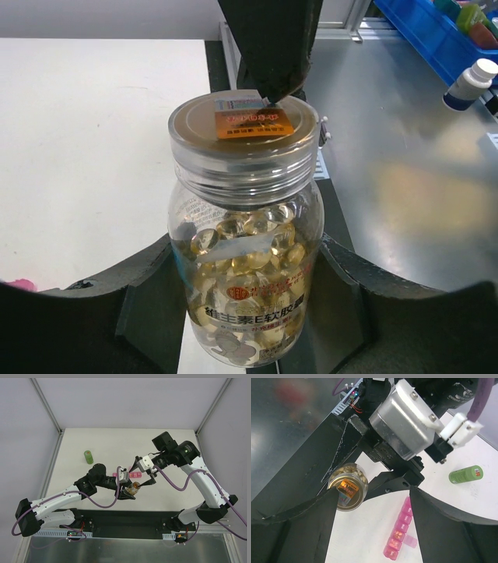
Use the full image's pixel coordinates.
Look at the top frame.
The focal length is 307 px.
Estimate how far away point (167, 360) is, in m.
0.100
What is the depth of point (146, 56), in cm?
56.3
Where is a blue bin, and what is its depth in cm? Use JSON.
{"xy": [436, 30], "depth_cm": 61.6}
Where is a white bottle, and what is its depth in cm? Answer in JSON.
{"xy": [469, 80], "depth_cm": 54.1}
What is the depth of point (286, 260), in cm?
9.5
